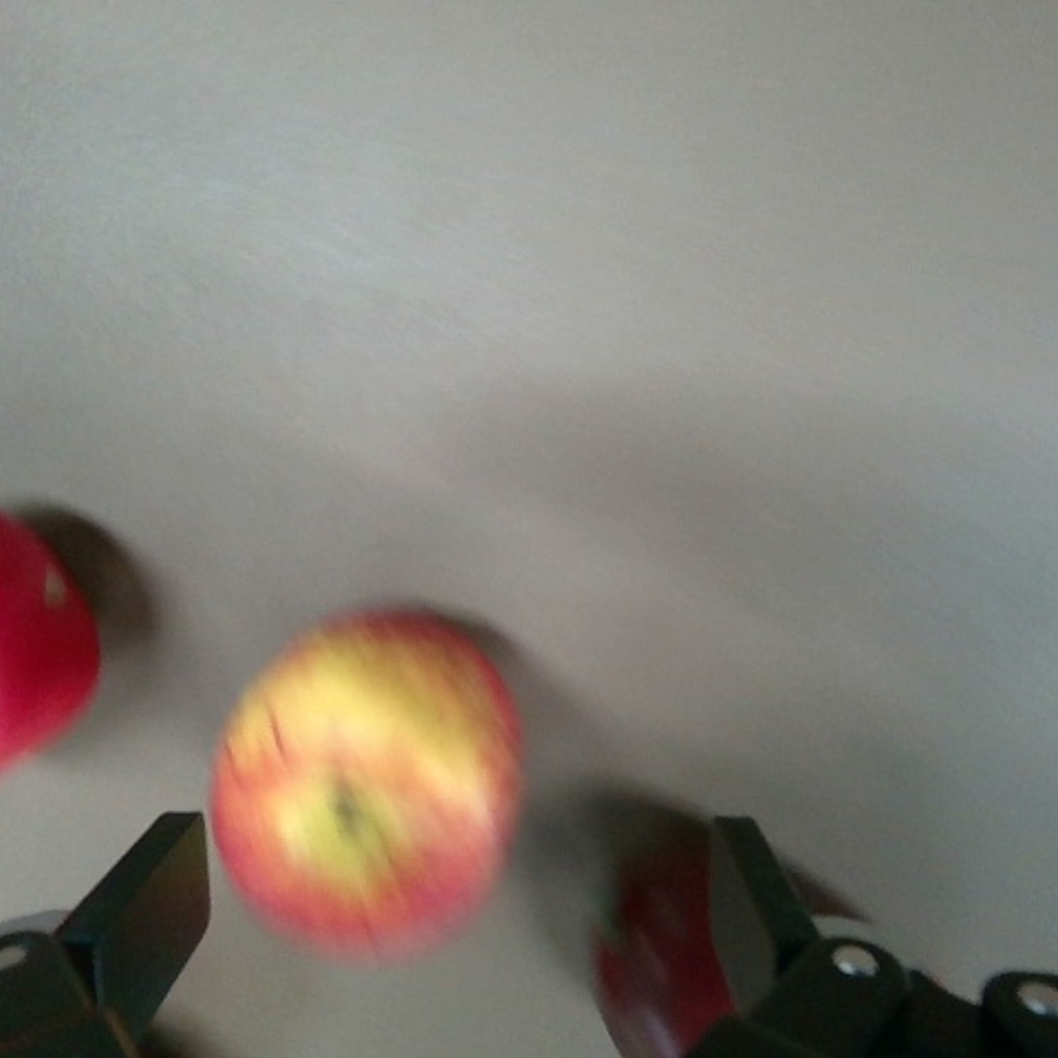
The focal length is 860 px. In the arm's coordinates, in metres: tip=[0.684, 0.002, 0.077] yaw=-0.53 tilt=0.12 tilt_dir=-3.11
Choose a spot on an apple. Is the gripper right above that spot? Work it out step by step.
Apple: at (369, 779)
Spot straight below the gripper: (472, 816)
Gap right in the image: about -0.021 m
Gap up in the image: about 0.010 m
Image right, in the arm's axes = (cos(yaw), sin(yaw)) = (cos(-0.53), sin(-0.53)) = (0.863, -0.506)
Image up, in the arm's axes = (-sin(yaw), cos(yaw)) = (0.506, 0.863)
Move = gap right * image right + gap up * image up = -0.021 * (0.863, -0.506) + 0.010 * (0.506, 0.863) = (-0.013, 0.019) m
Target = tip + move = (0.684, 0.002) + (-0.013, 0.019) = (0.671, 0.021) m
Length of the move = sqrt((-0.013)^2 + 0.019^2) = 0.023 m
Lined up (within 0.02 m)? 0.023 >= 0.02, so no
